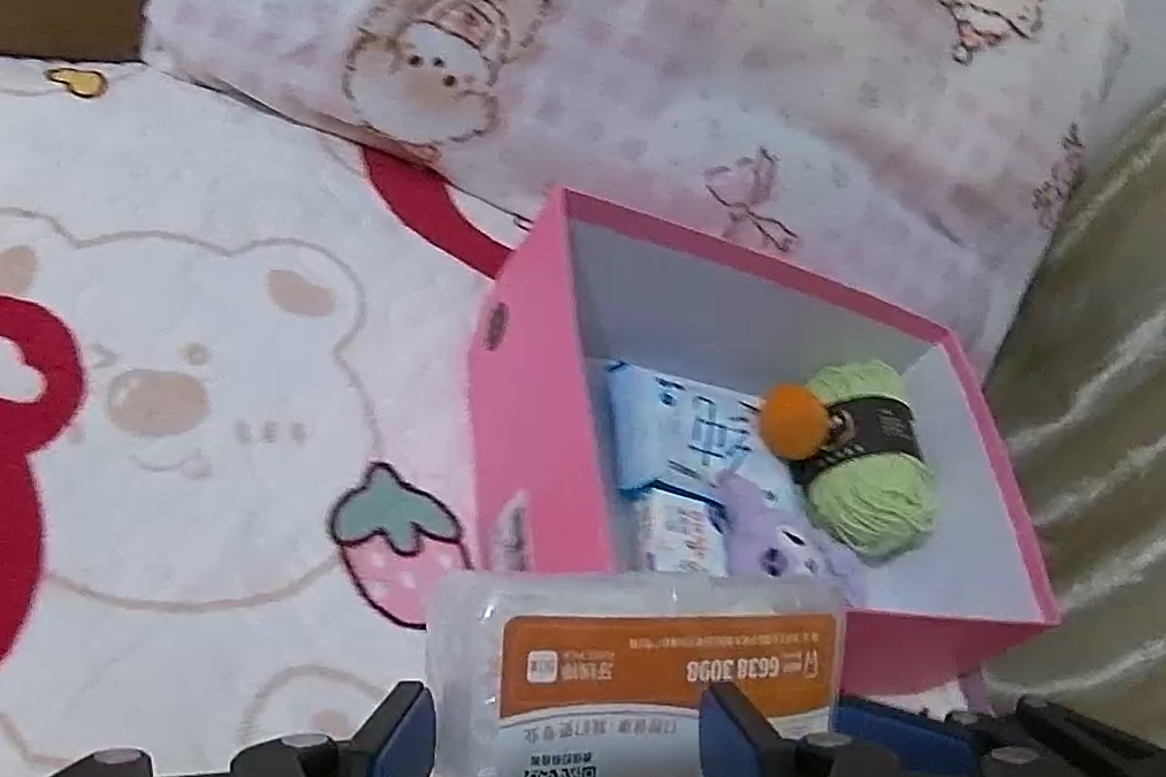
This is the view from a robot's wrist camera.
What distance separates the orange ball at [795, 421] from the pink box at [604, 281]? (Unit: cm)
About 13.3 cm

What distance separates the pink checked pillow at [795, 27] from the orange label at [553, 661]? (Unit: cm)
About 45.6 cm

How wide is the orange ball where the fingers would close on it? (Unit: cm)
About 4.1 cm

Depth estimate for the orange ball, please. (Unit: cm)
About 47.0 cm

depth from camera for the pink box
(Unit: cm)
About 44.2 cm

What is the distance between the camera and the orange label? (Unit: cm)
About 14.6 cm

